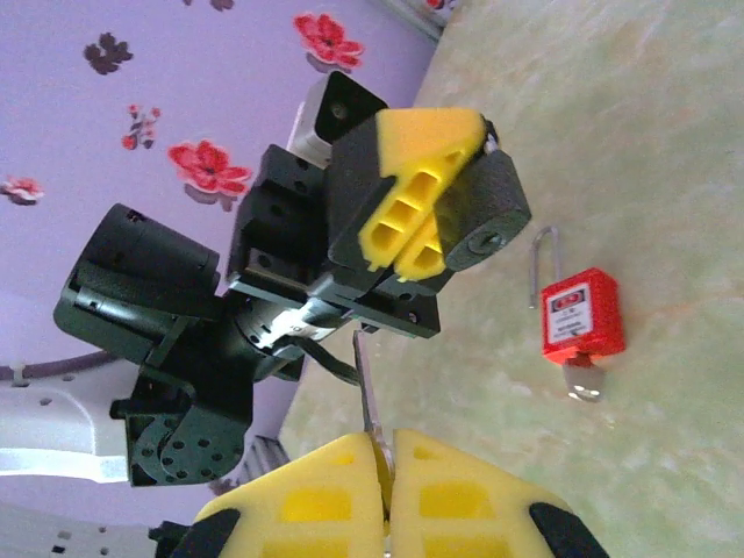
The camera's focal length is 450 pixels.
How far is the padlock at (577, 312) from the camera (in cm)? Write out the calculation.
Physical size: about 4.1 cm
Opposite edges: (542, 317), (618, 307)
Size in the image = sqrt((618 - 542)^2 + (317 - 307)^2) = 77 px
Distance = focal length * physical size / size in the image = 450 * 4.1 / 77 = 24.0 cm
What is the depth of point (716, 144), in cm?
23.7
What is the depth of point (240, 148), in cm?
66.6
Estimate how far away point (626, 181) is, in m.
0.280
